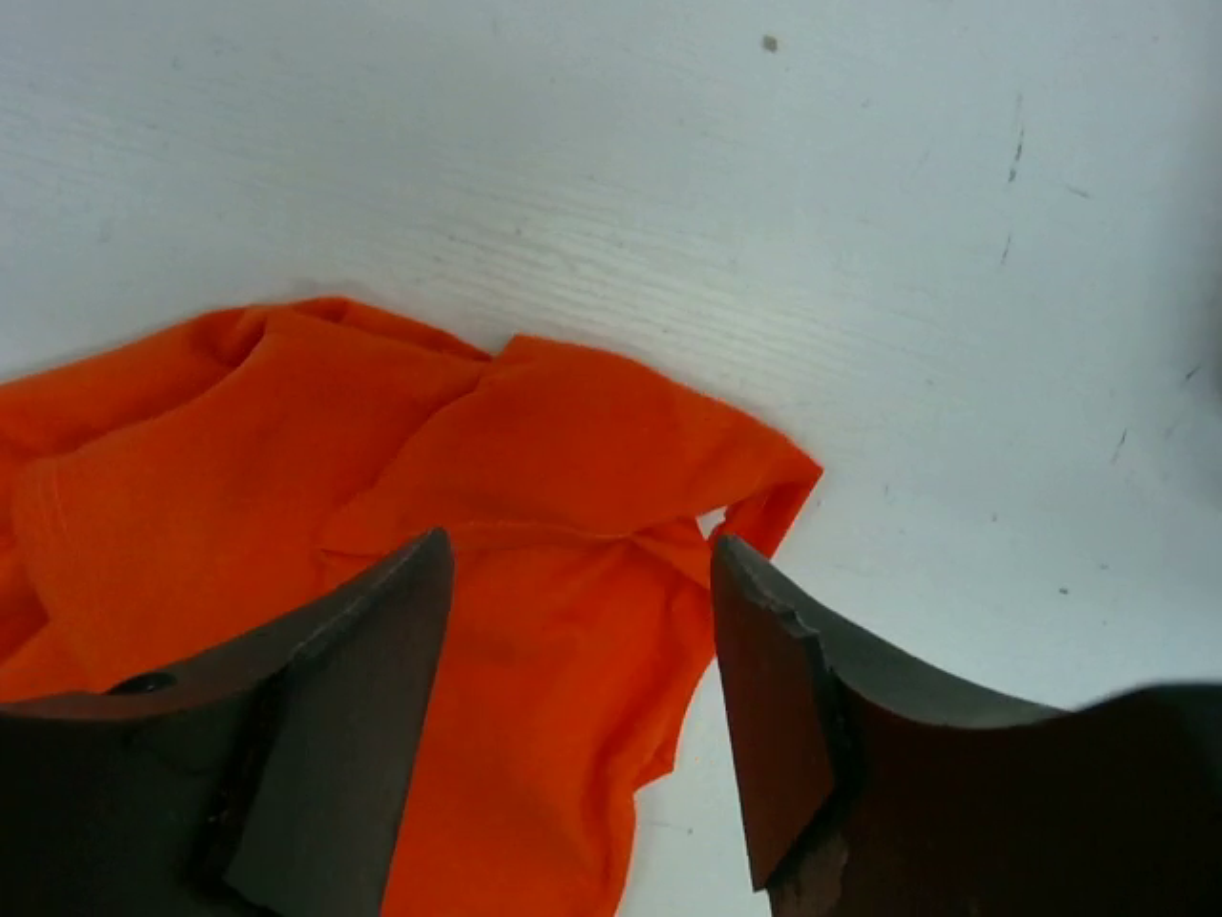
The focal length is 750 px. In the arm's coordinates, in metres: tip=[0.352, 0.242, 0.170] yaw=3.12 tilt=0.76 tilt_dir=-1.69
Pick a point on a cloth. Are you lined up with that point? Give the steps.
Cloth: at (201, 476)
Where the gripper would land, going straight down: (562, 474)
Error right in the picture ≈ -0.122 m
Error up in the picture ≈ 0.000 m
Picture right, in the arm's axes = (cos(yaw), sin(yaw)) = (cos(3.12), sin(3.12)) = (-1.000, 0.022)
Picture up, in the arm's axes = (-sin(yaw), cos(yaw)) = (-0.022, -1.000)
Move = error right × picture right + error up × picture up = -0.122 × (-1.000, 0.022) + 0.000 × (-0.022, -1.000) = (0.122, -0.003) m
New position = tip + move = (0.352, 0.242) + (0.122, -0.003) = (0.474, 0.239) m
Length of the move = √(0.122² + (-0.003)²) = 0.122 m
Lined up (within 0.02 m)? 0.122 ≥ 0.02, so no
